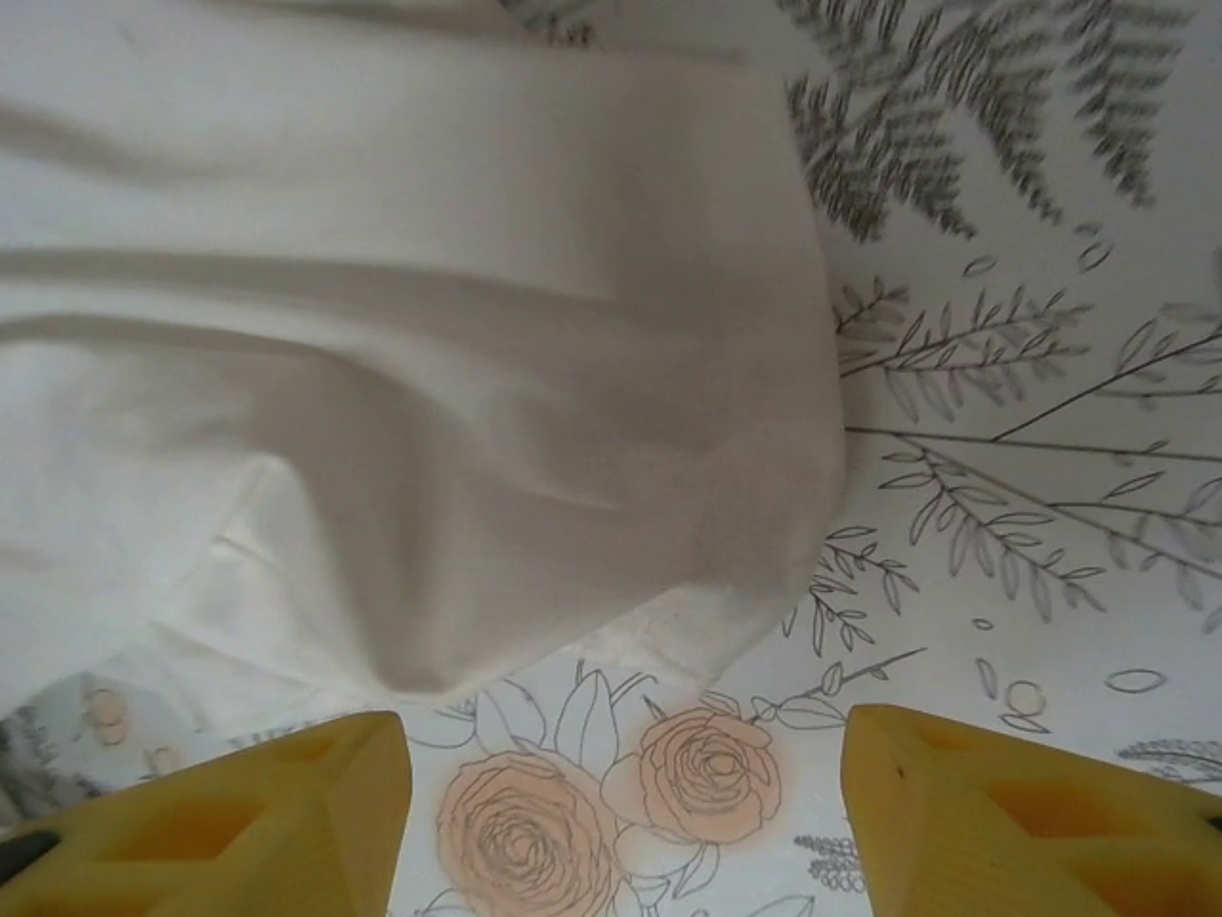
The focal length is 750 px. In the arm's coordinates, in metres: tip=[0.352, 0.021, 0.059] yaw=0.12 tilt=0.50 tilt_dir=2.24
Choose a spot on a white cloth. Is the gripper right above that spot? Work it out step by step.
White cloth: at (417, 362)
Spot straight below the gripper: (682, 660)
Gap right in the image ≈ -0.044 m
Gap up in the image ≈ 0.053 m
Image right, in the arm's axes = (cos(yaw), sin(yaw)) = (cos(0.12), sin(0.12)) = (0.993, 0.120)
Image up, in the arm's axes = (-sin(yaw), cos(yaw)) = (-0.120, 0.993)
Move = gap right × image right + gap up × image up = -0.044 × (0.993, 0.120) + 0.053 × (-0.120, 0.993) = (-0.050, 0.047) m
New position = tip + move = (0.352, 0.021) + (-0.050, 0.047) = (0.302, 0.068) m
Length of the move = √((-0.050)² + 0.047²) = 0.069 m
Lined up (within 0.02 m)? 0.069 ≥ 0.02, so no
